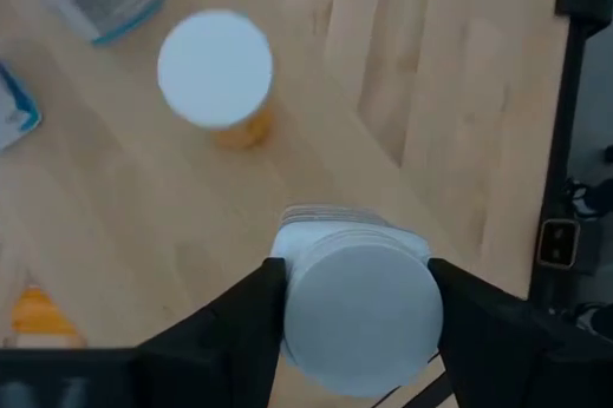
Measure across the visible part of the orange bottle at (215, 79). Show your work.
Real size ≈ 4.4 cm
Edge pixels: (158, 79), (272, 79)
Size in pixels = 272 − 158 = 114 px
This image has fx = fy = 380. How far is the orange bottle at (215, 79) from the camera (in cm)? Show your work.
Depth = focal length × real size / size in pixels = 380 × 4.4 / 114 = 14.7 cm
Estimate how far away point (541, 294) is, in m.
0.376
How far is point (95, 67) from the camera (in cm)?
21.0
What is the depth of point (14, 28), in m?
0.207
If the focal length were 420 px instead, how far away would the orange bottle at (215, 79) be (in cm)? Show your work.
Depth = focal length × real size / size in pixels = 420 × 4.4 / 114 = 16.2 cm
